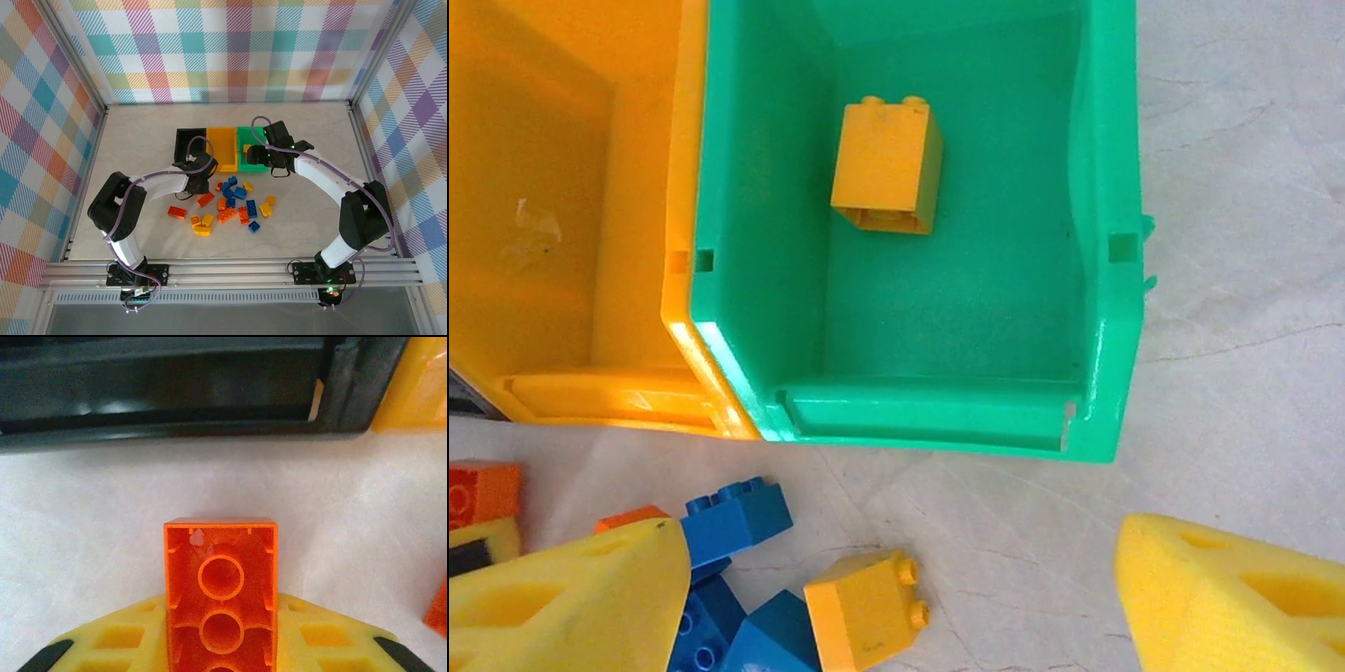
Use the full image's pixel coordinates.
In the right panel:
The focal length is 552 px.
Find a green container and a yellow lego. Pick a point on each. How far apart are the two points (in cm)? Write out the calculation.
Green container: pixel (925, 413), depth: about 17.5 cm
Yellow lego: pixel (869, 609), depth: about 19.4 cm
Difference in the image plane: about 7.5 cm
Depth difference = 19.4 - 17.5 = 1.9 cm
Straight-line distance = sqrt(difference in the image plane^2 + depth difference^2) = sqrt(7.5^2 + 1.9^2) = 7.7 cm
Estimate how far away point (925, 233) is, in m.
0.219
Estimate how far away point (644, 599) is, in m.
0.079
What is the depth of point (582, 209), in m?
0.248
